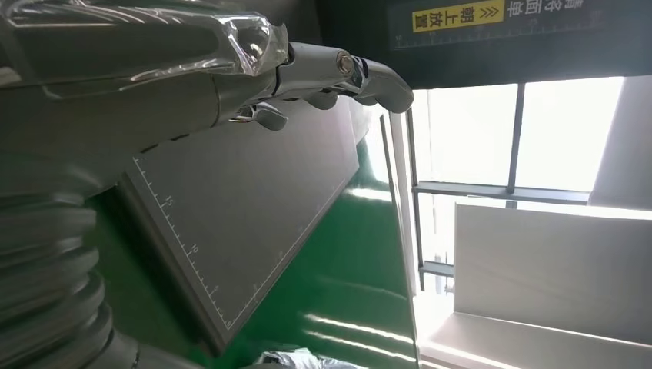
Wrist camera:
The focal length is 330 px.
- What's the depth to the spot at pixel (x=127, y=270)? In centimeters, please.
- 26.7cm.
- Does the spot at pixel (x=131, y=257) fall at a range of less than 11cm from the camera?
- Nope.
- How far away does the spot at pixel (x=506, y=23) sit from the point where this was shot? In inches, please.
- 13.5in.
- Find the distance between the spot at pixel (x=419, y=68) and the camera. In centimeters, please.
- 40.9cm.
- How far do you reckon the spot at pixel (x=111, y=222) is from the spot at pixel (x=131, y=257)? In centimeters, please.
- 3.4cm.
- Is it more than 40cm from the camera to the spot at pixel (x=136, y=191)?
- Nope.
